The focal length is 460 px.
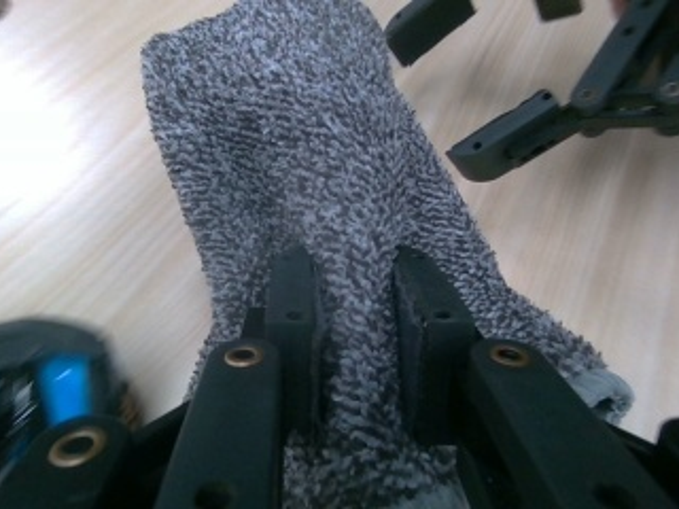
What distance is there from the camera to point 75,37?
0.260 m

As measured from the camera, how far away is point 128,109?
23.0 centimetres

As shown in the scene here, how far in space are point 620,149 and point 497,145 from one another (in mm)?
108

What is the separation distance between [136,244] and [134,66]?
0.121m

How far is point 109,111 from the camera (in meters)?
0.228

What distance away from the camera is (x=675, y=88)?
150mm

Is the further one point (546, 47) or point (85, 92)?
point (546, 47)

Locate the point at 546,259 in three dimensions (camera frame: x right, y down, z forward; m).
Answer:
(0.086, 0.002, 0.199)

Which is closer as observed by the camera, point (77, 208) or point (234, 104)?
point (234, 104)

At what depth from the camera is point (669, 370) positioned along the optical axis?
0.177 meters

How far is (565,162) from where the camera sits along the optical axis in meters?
0.230

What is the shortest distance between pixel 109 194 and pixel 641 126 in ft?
0.681

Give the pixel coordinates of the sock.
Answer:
[302,160]

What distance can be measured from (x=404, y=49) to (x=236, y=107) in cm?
15.5

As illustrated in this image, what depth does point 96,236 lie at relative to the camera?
0.188m

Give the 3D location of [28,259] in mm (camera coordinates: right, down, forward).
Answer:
(-128, 2, 180)

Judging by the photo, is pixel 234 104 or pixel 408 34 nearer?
pixel 234 104

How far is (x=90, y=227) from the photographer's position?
0.623ft
